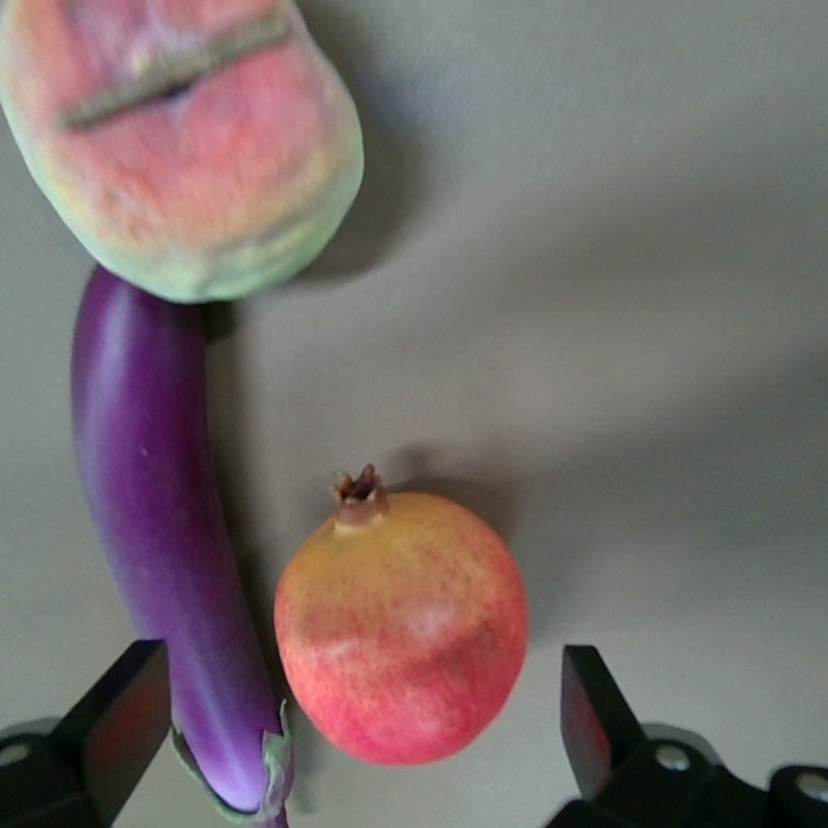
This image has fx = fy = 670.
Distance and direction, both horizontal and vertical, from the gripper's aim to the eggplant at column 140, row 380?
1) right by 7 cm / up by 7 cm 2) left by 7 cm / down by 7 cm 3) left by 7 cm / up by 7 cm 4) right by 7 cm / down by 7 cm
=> 3)
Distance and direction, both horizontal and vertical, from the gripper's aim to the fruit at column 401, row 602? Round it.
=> right by 1 cm / up by 1 cm
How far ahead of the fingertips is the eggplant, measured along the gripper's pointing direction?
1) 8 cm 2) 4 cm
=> 2)
